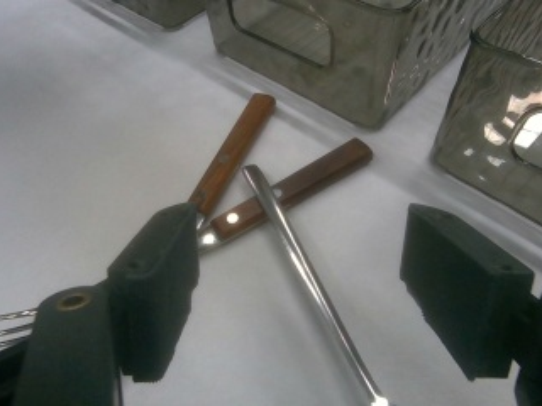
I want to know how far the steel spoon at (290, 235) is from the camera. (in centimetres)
I'd estimate 18.4cm.

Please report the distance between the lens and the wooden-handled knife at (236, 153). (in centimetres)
It's about 21.2cm away.

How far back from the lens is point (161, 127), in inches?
I'd estimate 9.7in.

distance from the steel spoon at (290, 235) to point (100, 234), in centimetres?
Roughly 10.5cm.

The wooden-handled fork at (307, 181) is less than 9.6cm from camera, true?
no

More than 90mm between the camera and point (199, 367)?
yes

